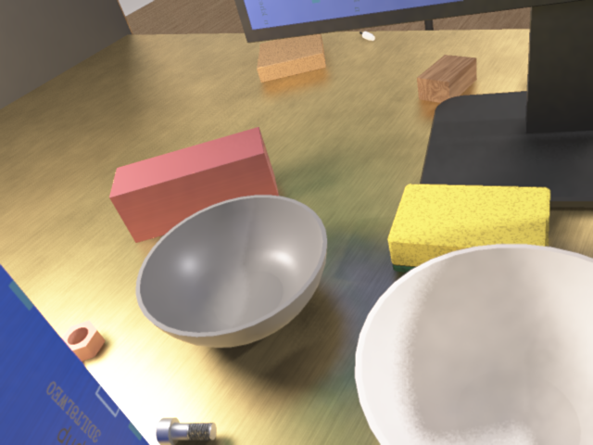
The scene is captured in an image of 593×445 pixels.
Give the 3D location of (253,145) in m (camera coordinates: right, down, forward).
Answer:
(-0.038, -0.068, 0.452)

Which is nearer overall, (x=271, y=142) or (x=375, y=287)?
(x=375, y=287)

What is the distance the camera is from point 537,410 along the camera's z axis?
26.8 cm

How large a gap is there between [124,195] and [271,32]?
0.189 meters

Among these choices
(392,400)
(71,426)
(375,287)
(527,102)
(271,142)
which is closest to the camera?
(71,426)

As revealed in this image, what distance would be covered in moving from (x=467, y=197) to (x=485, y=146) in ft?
0.336

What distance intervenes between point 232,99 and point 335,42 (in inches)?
7.29

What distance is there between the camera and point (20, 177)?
2.112 ft

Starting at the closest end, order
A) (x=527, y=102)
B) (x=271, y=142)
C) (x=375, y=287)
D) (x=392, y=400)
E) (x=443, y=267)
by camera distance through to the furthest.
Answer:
1. (x=392, y=400)
2. (x=443, y=267)
3. (x=375, y=287)
4. (x=527, y=102)
5. (x=271, y=142)

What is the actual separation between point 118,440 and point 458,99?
1.408 feet

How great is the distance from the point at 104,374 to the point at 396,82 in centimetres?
43.9

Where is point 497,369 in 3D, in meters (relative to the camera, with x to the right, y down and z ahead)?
(0.113, 0.083, 0.290)

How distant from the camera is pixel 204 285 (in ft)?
1.306

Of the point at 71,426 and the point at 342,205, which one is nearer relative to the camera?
the point at 71,426

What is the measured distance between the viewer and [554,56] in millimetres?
397

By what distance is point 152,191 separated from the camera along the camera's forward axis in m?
0.445

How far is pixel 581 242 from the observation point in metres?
0.352

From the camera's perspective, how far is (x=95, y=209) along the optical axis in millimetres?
539

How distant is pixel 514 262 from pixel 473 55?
0.395 m

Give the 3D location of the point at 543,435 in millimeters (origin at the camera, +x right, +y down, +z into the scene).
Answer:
(124, 106, 258)

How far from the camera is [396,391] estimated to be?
10.70 inches

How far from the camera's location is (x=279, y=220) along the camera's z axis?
40.2 cm

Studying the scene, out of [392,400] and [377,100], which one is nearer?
[392,400]
